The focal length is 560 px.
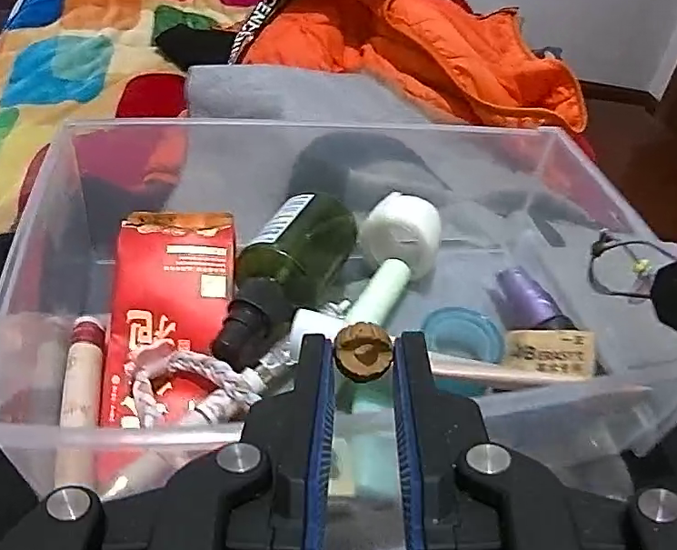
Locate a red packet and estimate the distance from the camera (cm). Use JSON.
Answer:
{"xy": [172, 278], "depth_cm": 23.6}

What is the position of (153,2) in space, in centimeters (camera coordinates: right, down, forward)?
(-25.7, -36.1, 66.2)

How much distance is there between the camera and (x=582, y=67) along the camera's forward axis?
207.8 cm

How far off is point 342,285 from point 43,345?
0.442 feet

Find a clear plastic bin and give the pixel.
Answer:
[40,205]

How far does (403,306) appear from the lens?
10.78 inches

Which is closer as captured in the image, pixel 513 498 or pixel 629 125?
pixel 513 498

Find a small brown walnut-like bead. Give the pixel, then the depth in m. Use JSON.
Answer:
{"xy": [364, 351], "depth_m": 0.135}

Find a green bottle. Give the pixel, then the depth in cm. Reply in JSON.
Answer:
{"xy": [299, 242], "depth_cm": 23.7}

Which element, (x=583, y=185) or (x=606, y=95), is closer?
(x=583, y=185)

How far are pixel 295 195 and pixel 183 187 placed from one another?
55 millimetres

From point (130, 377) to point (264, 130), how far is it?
0.123m

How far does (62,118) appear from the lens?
50.4 cm

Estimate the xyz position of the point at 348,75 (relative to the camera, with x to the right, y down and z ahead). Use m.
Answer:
(0.008, -0.167, 0.450)

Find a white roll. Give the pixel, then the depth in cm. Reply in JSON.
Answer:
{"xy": [403, 233], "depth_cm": 26.4}

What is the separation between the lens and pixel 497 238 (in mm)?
316

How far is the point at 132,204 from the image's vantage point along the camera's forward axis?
0.256 m

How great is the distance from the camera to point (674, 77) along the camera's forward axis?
205.6cm

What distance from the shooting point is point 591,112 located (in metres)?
2.115

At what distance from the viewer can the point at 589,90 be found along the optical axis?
2145 millimetres

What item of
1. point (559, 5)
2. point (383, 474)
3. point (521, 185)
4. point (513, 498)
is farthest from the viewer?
point (559, 5)

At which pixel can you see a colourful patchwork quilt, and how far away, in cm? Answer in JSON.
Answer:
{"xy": [76, 60], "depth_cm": 56.9}

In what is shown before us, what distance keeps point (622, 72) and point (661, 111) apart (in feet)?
0.872
